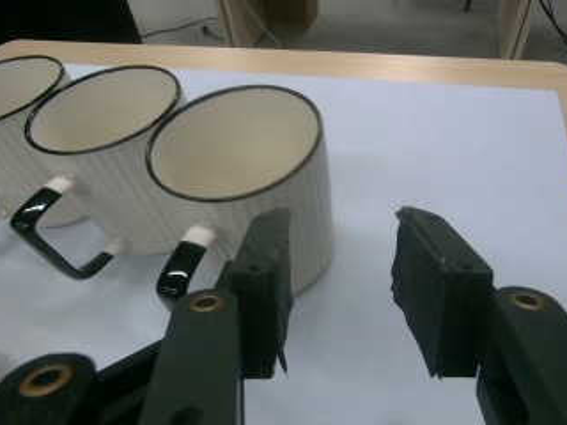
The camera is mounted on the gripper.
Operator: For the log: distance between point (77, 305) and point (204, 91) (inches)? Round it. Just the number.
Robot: 10
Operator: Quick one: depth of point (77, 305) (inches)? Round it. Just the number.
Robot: 10
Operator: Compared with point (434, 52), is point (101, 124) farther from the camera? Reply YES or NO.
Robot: NO
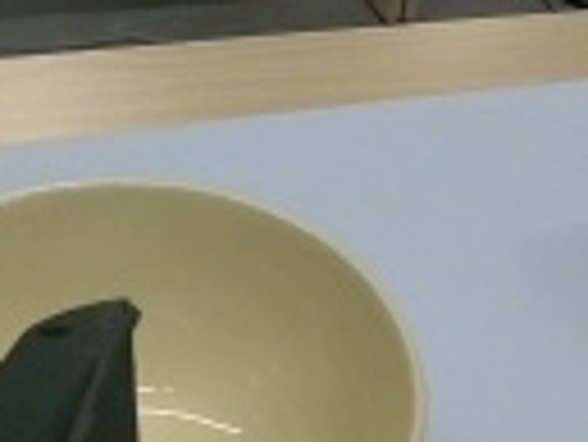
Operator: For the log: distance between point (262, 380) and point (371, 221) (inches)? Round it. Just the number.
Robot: 5
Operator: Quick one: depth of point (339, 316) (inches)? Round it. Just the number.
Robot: 9
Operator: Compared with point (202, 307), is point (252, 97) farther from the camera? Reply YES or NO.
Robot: YES
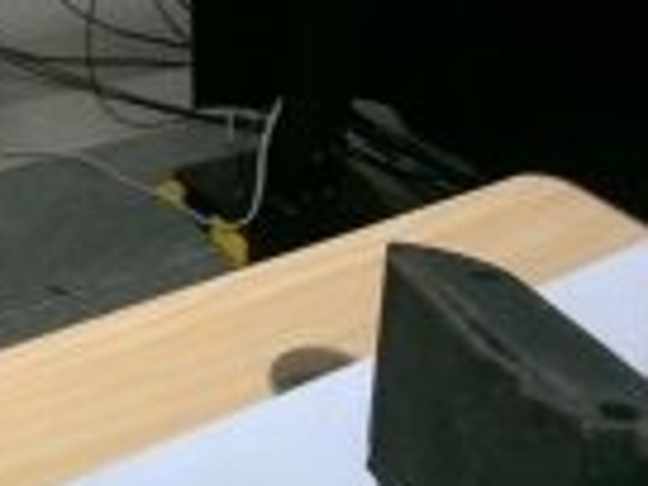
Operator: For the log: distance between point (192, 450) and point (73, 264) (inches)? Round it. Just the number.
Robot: 47
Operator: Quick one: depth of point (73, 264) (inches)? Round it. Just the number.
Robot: 61
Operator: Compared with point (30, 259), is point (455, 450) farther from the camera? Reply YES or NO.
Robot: NO
